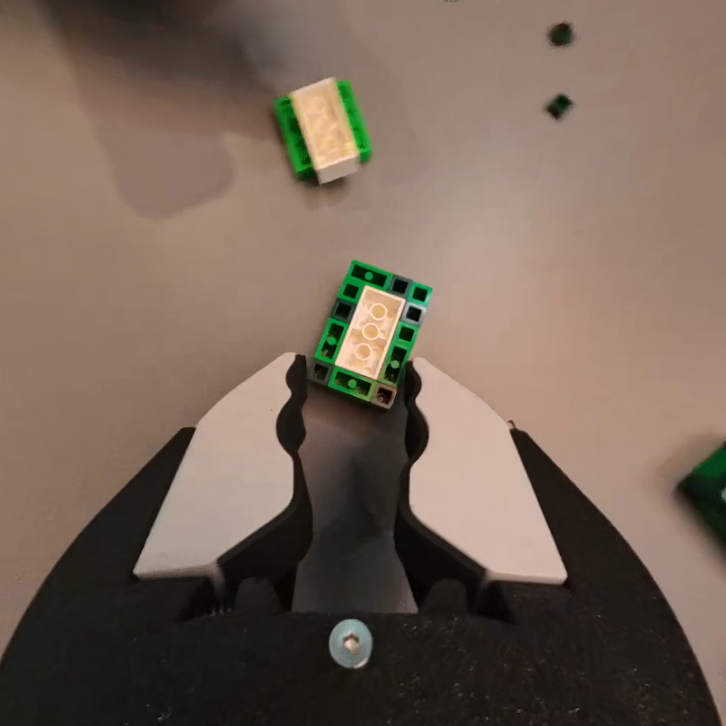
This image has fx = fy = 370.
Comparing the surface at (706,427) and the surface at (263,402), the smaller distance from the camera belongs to the surface at (263,402).
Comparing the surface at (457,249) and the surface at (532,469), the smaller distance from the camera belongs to the surface at (532,469).
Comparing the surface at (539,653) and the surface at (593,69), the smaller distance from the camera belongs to the surface at (539,653).
